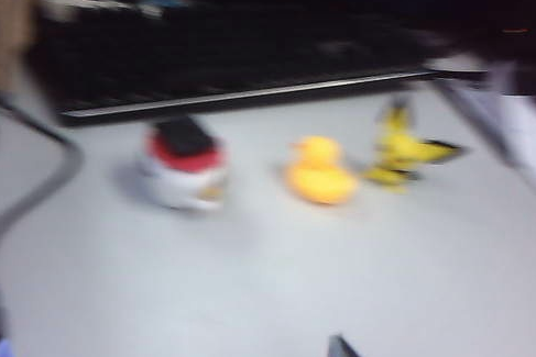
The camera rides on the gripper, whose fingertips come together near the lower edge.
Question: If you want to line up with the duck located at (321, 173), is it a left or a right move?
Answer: right

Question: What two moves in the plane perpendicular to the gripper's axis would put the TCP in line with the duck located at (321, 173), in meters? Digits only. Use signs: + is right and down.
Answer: (0.088, 0.123)

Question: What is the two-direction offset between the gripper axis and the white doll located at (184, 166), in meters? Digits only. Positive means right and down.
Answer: (-0.012, 0.085)

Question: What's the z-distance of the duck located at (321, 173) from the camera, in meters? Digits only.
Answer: 0.379

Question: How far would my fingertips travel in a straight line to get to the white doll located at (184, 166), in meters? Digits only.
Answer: 0.221

